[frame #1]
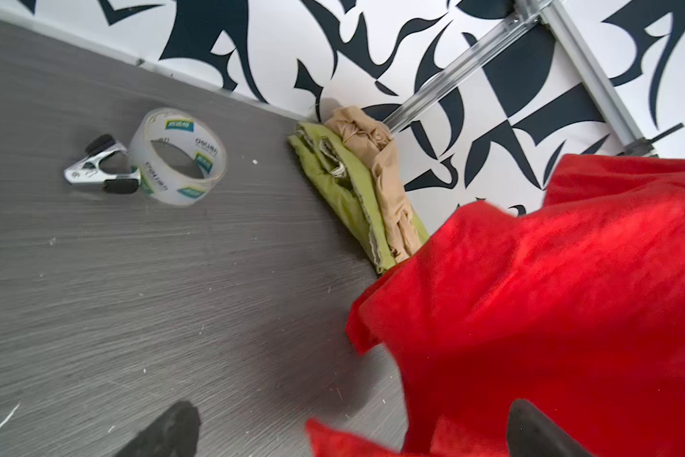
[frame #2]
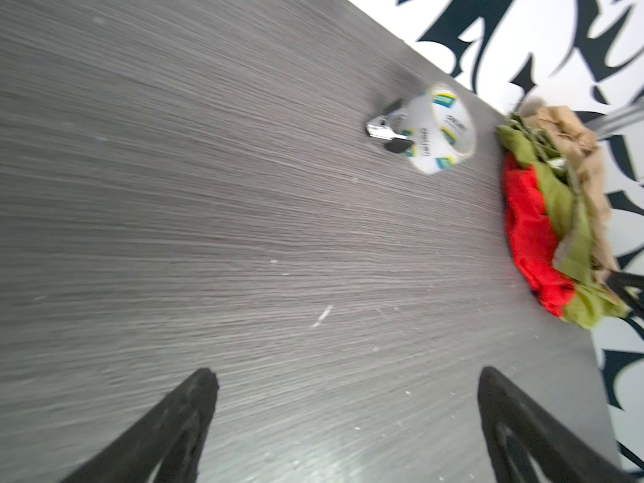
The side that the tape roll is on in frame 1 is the left.
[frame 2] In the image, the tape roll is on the right.
